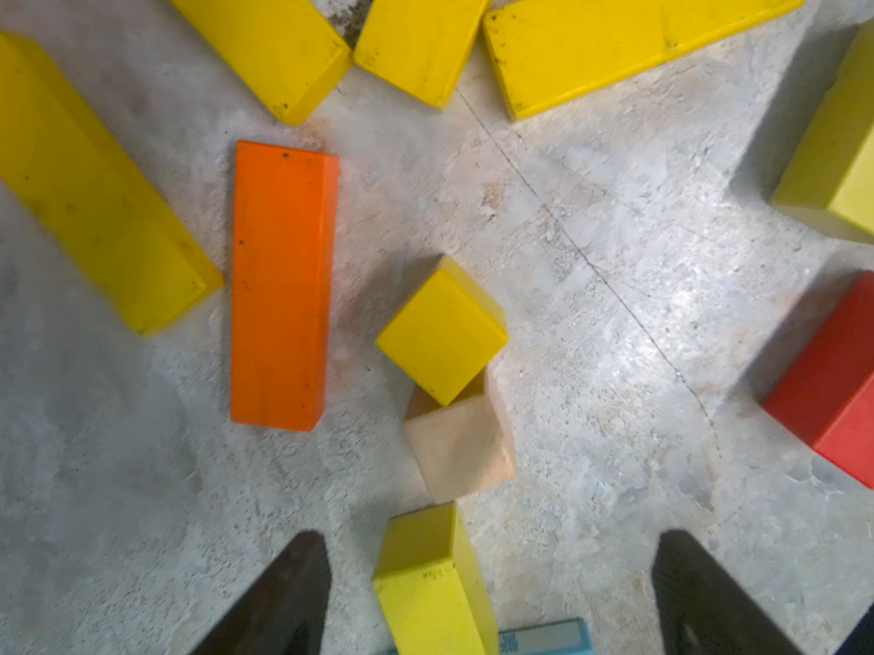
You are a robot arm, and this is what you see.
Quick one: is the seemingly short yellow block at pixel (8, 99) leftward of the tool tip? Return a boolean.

true

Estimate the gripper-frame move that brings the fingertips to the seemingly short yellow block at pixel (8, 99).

14.4 cm left; 7.1 cm up; 8.4 cm forward

